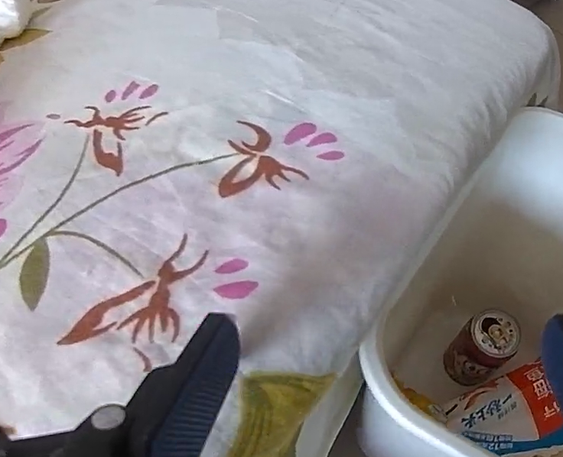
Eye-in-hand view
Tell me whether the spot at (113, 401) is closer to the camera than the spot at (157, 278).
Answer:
yes
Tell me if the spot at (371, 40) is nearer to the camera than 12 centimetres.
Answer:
no
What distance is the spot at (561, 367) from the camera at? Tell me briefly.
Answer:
Roughly 9.0 centimetres.
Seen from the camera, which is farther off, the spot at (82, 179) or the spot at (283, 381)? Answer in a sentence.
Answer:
I'd go with the spot at (82, 179).
